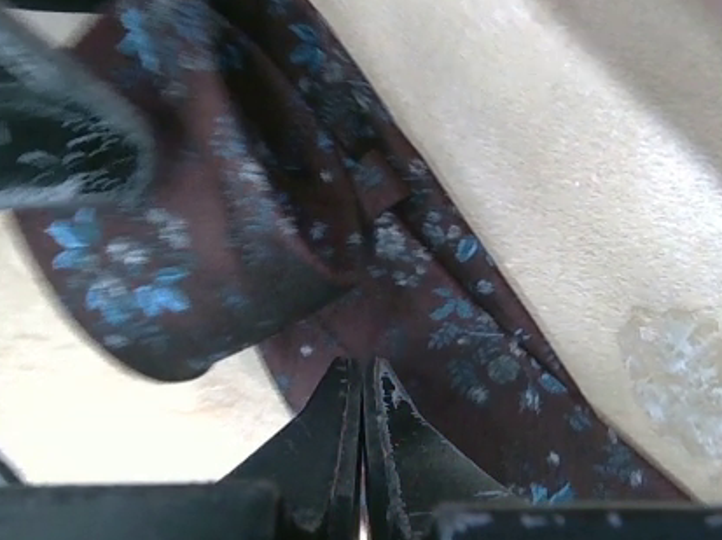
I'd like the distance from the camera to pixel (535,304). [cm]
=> 16.3 centimetres.
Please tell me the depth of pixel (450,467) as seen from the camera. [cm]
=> 8.9 centimetres.
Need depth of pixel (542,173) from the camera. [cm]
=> 15.7 centimetres.
